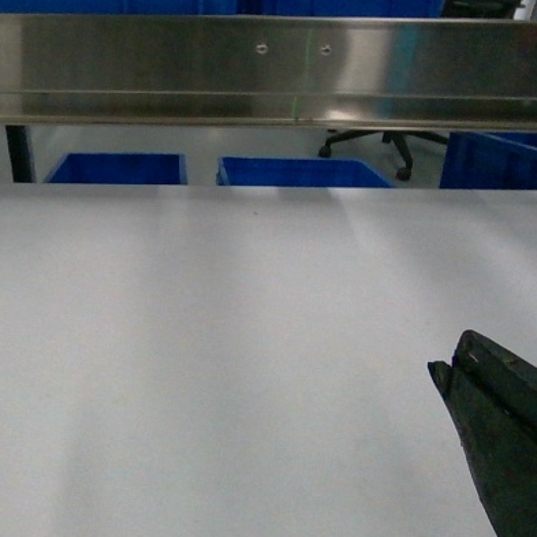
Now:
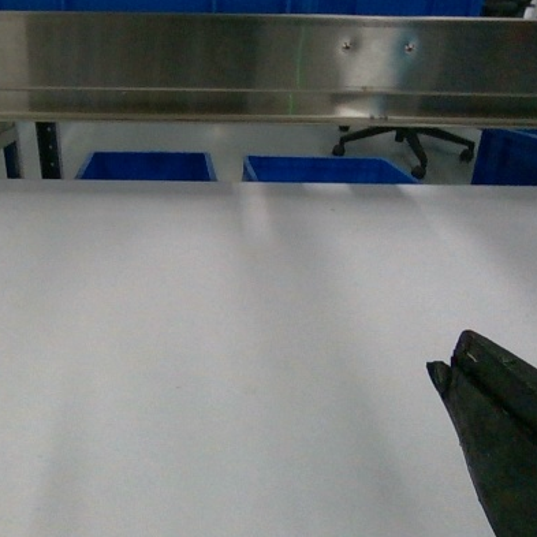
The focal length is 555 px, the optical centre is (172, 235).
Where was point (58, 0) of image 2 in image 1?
out of view
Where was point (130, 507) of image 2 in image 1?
out of view
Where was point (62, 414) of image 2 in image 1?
out of view
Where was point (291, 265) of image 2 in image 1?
[201, 270]
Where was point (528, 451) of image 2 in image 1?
on the gripper
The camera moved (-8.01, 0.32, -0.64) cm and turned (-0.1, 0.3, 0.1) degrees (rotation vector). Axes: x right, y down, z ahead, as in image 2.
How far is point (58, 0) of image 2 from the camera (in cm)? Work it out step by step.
Match in image 1: out of view, so can't triangulate
Depth ≈ 48.2 cm
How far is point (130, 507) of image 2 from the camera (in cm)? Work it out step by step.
Match in image 1: out of view, so can't triangulate
Depth ≈ 28.2 cm
